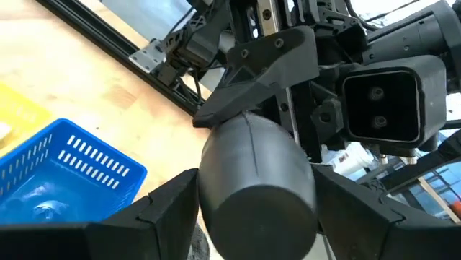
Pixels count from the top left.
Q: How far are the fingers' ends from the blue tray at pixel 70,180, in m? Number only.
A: 0.258
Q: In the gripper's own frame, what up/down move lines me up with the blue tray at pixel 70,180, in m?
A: down 0.090
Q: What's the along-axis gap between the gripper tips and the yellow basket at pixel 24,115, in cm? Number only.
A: 14.0
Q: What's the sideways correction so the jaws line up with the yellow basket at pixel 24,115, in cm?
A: left 23.3
